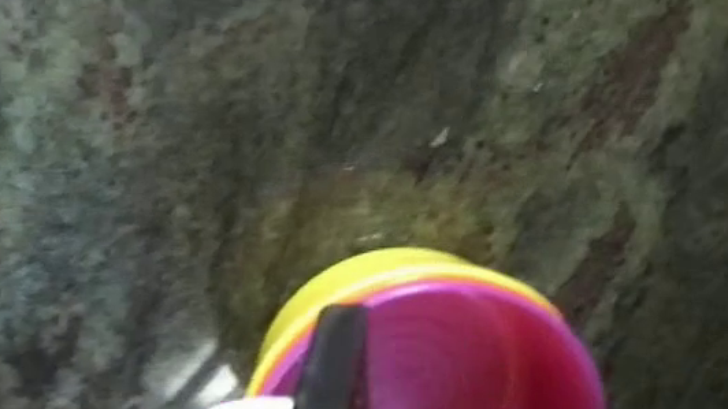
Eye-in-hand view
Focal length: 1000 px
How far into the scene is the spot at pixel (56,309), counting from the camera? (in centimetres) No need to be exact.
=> about 34 centimetres
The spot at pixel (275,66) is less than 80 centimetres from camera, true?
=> yes
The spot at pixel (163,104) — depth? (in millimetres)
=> about 324 millimetres
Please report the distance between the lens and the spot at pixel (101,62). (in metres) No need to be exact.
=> about 0.32 metres
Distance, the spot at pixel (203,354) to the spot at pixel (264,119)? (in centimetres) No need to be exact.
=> about 9 centimetres
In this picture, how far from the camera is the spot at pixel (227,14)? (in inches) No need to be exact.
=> about 13 inches
